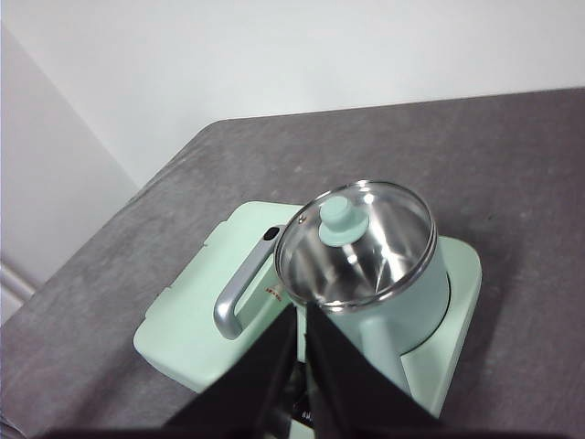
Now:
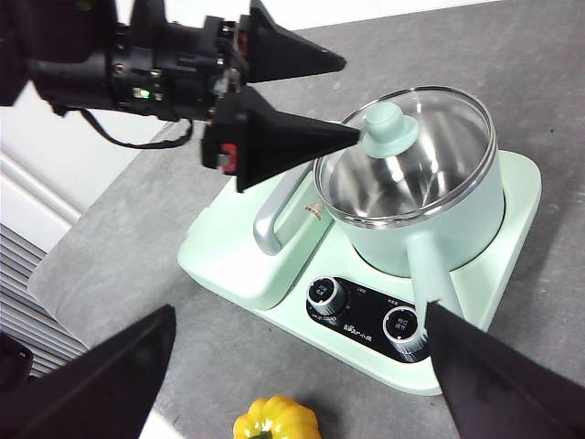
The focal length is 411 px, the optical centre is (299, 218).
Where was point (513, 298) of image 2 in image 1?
[463, 380]
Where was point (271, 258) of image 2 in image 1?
[230, 342]
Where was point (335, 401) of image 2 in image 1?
out of view
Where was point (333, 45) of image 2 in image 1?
[294, 132]
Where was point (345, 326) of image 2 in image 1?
[304, 414]
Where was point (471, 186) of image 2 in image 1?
[417, 272]
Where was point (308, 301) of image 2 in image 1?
hidden
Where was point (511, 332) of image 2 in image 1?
[462, 415]
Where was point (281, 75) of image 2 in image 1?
moved
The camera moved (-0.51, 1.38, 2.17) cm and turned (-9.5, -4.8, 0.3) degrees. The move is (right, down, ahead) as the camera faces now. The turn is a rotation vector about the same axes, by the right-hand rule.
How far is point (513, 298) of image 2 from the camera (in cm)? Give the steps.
In image 1: (463, 380)
Lens distortion: small
Corrected for the turn = (463, 380) rotated by (9.5, 4.8, -0.3) degrees = (496, 309)
Disparity in x = 496 - 513 = -17 px
Pixels from centre = 496 - 299 = 197 px
Depth = (focal length * move right - pixels from centre * move ahead) / disparity = (411 * (-0.51) - 197 * 2.17) / (-17) = (-209.61 - 427.49) / (-17) = -637.1 / (-17) = 37.5 cm
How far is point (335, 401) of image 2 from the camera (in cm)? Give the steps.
In image 1: out of view, so can't triangulate
Depth by eye ≈ 40.1 cm
